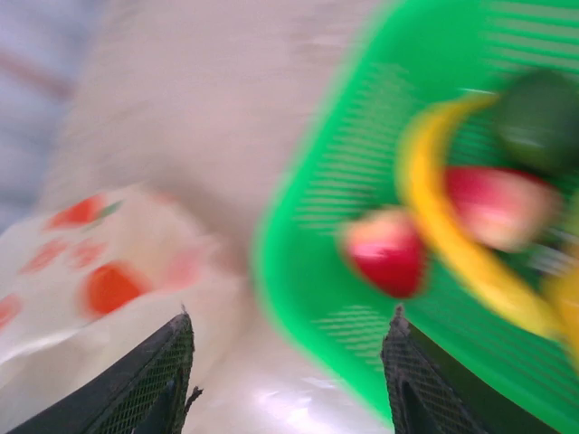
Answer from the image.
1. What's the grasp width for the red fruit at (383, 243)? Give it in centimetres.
5.0 centimeters
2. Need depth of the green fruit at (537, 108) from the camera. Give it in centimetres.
21.7 centimeters
